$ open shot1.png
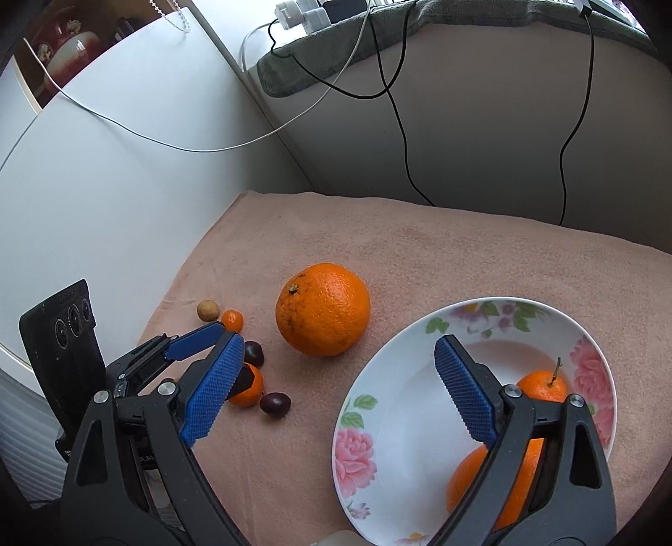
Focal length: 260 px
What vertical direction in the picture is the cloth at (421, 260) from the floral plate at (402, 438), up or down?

Up

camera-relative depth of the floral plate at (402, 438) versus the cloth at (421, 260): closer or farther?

Closer

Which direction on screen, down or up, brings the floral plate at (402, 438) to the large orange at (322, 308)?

Up

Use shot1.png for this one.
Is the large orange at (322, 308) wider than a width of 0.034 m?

Yep

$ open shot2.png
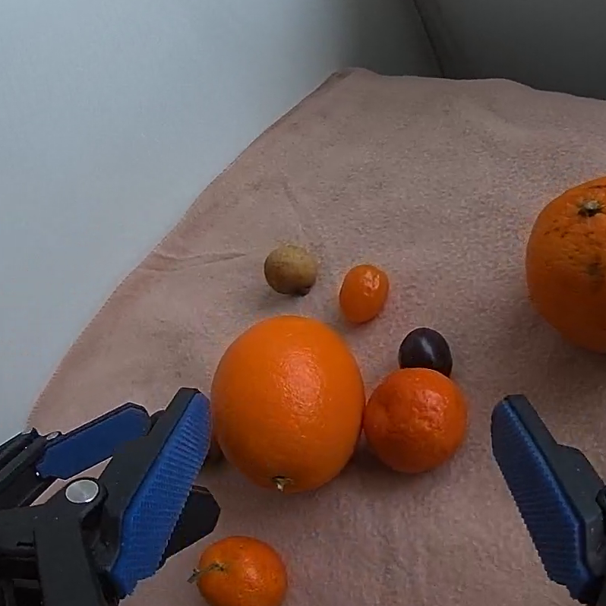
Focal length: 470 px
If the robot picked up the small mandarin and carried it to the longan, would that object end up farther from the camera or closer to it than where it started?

Farther

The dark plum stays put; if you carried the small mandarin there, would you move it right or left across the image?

Right

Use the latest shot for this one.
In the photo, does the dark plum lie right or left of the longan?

Right

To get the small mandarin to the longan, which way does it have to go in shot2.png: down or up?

Up

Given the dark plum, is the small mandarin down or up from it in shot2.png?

Down

